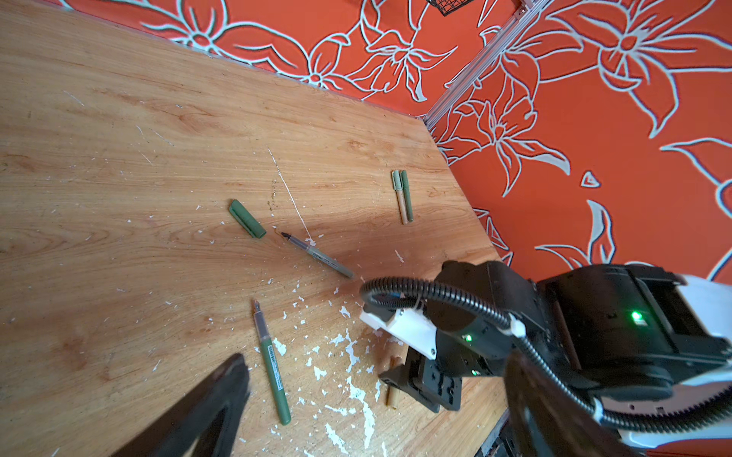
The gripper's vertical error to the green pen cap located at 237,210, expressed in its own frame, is 2.1 in down.
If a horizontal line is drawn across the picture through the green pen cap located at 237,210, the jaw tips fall below it.
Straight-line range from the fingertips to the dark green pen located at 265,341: 9.1 in.
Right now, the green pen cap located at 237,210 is 12.0 in from the gripper tips.
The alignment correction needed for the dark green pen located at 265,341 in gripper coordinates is 4.5 in left and 5.9 in down.
